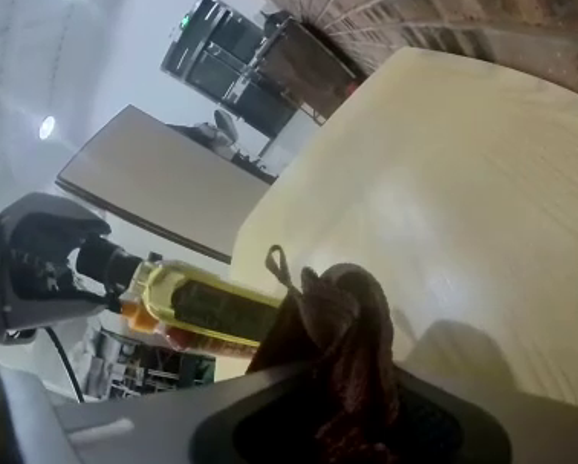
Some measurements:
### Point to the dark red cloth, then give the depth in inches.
column 347, row 354, 3.1 inches

